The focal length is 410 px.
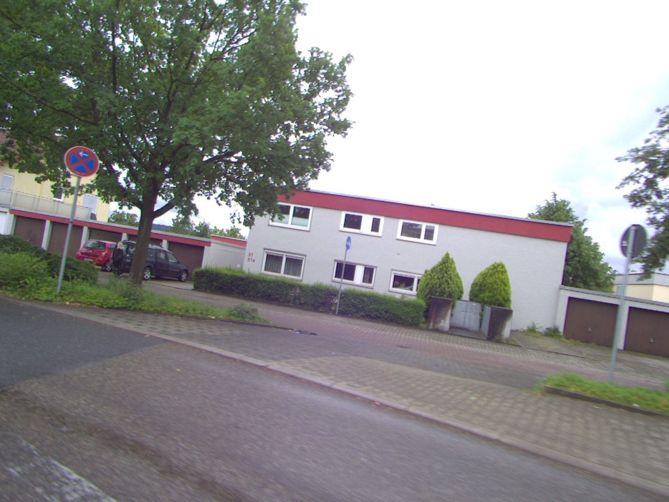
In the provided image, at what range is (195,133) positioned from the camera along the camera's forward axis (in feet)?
26.5

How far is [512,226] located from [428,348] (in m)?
10.9

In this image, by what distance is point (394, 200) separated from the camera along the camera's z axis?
21.9 m

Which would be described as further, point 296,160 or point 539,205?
point 539,205

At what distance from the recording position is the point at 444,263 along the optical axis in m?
18.8

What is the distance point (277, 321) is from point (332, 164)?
5153mm

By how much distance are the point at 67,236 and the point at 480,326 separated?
24873 mm

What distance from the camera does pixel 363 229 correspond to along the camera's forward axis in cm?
2229

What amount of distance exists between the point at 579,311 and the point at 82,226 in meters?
28.4

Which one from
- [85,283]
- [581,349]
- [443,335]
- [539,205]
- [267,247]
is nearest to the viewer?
[85,283]

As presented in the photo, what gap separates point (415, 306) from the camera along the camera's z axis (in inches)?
653

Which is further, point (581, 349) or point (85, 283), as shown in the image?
point (581, 349)

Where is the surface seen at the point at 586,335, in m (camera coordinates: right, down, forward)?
(12.27, 3.94, 19.39)

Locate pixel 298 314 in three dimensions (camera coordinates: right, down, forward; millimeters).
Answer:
(-1394, 2406, 16274)

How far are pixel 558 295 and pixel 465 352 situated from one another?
1018 cm

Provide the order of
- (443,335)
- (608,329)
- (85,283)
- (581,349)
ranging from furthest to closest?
(608,329) > (581,349) > (443,335) > (85,283)

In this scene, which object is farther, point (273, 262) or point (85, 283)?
point (273, 262)

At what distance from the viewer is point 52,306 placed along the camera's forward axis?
7960 millimetres

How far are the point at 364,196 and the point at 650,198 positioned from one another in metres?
13.9

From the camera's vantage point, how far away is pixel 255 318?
11787 mm

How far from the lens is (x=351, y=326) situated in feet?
48.9

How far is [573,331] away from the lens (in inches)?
769

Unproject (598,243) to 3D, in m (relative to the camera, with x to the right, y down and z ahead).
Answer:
(18.16, -0.50, 27.58)
